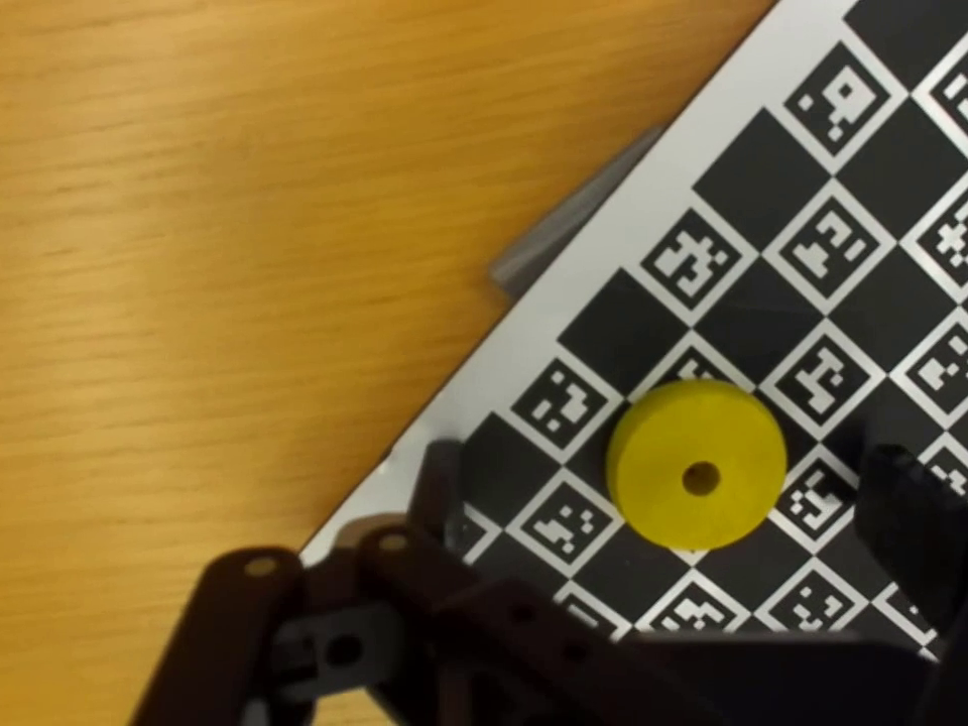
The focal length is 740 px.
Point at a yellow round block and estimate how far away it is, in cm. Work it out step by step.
Pixel: (697, 430)
Opposite edges: (615, 425), (774, 504)
Apparent size = √((774 − 615)² + (504 − 425)²) = 178 px
Actual size ≈ 3.7 cm
Depth = focal length × actual size / apparent size = 740 × 3.7 / 178 = 15.4 cm
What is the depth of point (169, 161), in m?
0.164
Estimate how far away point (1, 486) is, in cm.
18.3
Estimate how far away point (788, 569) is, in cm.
17.1
